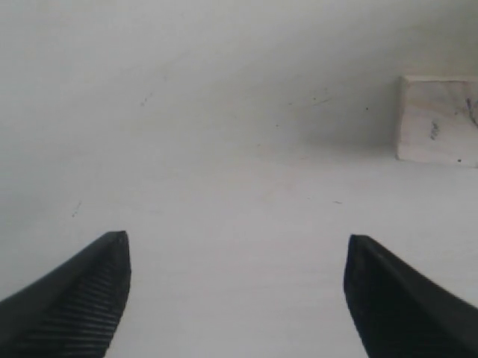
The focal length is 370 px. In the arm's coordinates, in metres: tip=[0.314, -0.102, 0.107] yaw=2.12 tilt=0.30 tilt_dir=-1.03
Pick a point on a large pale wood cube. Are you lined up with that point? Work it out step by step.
Large pale wood cube: pixel (438, 106)
Spot straight below the gripper: (300, 145)
Gap right in the picture ≈ 0.066 m
Gap up in the picture ≈ 0.037 m
Picture right, in the arm's axes = (cos(yaw), sin(yaw)) = (cos(2.12), sin(2.12)) = (-0.522, 0.853)
Picture up, in the arm's axes = (-sin(yaw), cos(yaw)) = (-0.853, -0.522)
Move = gap right · picture right + gap up · picture up = 0.066 · (-0.522, 0.853) + 0.037 · (-0.853, -0.522) = (-0.066, 0.037) m
Target = tip + move = (0.314, -0.102) + (-0.066, 0.037) = (0.248, -0.065) m
Length of the move = √((-0.066)² + 0.037²) = 0.076 m
Lined up (within 0.02 m)? 0.076 ≥ 0.02, so no
